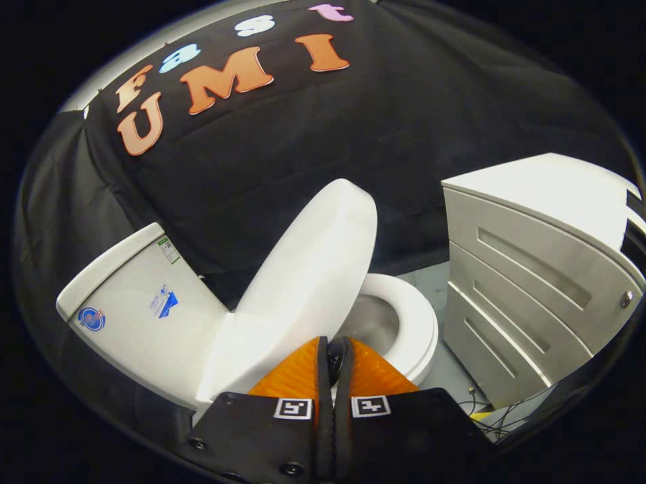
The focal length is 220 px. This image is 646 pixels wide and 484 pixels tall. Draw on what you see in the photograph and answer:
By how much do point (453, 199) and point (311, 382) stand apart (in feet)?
1.333

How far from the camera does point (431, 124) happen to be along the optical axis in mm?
704

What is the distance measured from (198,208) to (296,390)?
41.78 inches

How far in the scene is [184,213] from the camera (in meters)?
0.926

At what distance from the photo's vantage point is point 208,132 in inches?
29.18

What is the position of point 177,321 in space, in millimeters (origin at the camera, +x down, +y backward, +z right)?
(212, -389, -346)

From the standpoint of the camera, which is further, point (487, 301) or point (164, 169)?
point (164, 169)

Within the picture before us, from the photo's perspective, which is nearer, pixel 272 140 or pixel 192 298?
pixel 192 298

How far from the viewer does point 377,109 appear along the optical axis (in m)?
0.699

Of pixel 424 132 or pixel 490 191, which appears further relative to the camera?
pixel 424 132

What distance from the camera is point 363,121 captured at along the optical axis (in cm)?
73.0

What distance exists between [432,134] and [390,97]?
10.02 inches

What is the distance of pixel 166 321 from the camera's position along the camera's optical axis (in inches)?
14.06

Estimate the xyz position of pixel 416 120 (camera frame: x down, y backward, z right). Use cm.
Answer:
(-58.7, -70.4, 38.2)

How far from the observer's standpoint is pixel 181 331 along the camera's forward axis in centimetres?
38.0

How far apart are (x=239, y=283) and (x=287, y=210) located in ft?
1.806

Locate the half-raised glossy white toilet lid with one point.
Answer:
(306, 276)

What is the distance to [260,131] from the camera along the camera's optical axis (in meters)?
0.757
